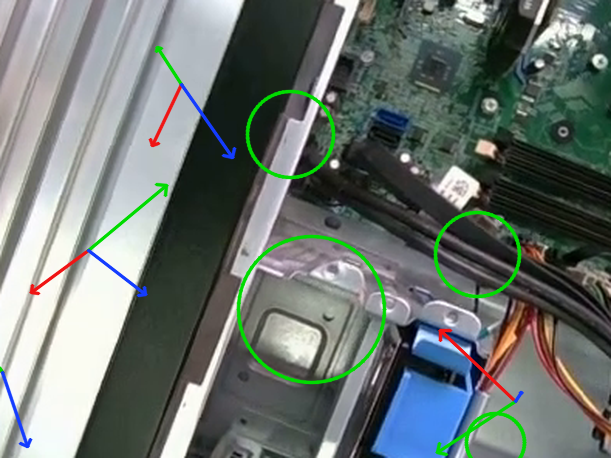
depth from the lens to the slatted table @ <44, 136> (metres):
0.347
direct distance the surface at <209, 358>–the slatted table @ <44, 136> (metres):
0.232
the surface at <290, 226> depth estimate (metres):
0.327
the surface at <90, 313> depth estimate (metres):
0.346
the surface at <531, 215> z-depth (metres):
0.299
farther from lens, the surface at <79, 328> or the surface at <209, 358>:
surface at <79, 328>
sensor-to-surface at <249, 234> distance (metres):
0.166
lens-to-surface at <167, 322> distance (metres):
0.162
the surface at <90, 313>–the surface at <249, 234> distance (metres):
0.214
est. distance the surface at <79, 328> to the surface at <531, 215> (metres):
0.251
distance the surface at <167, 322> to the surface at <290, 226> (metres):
0.169
